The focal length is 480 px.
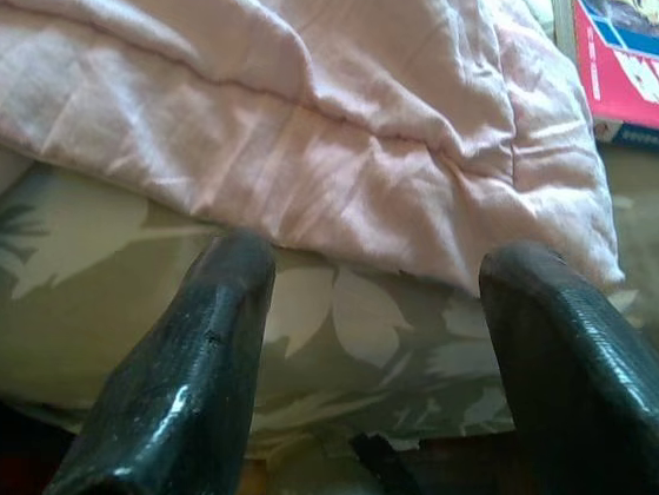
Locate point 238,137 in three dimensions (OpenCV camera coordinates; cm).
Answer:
(-3.5, -4.2, 18.1)

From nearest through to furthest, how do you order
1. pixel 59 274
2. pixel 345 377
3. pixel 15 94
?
pixel 15 94
pixel 59 274
pixel 345 377

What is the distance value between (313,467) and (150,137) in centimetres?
20.0

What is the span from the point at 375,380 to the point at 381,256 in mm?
77

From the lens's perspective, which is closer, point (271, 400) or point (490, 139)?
point (490, 139)

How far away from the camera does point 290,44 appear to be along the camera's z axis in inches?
7.14

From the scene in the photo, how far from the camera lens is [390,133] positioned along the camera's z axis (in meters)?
0.181

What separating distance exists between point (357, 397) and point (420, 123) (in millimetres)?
159

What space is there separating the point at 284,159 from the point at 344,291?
2.27 inches

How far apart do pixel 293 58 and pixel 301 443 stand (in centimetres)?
22.1

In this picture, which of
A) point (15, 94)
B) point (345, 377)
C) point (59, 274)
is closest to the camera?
point (15, 94)

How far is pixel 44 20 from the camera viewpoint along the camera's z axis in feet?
0.550

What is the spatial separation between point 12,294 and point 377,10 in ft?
0.590

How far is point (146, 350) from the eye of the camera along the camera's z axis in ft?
0.205

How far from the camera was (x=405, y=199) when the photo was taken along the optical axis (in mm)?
178

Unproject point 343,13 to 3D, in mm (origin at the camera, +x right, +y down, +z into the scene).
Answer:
(5, -94, 188)

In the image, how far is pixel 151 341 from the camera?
0.209 feet

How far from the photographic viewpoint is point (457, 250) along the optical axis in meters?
0.178

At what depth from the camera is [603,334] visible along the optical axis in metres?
0.062

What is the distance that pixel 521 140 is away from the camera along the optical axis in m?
0.180

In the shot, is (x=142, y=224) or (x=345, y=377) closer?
(x=142, y=224)

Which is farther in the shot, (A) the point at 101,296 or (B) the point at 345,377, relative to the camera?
(B) the point at 345,377

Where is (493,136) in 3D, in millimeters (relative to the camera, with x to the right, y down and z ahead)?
(63, -43, 179)
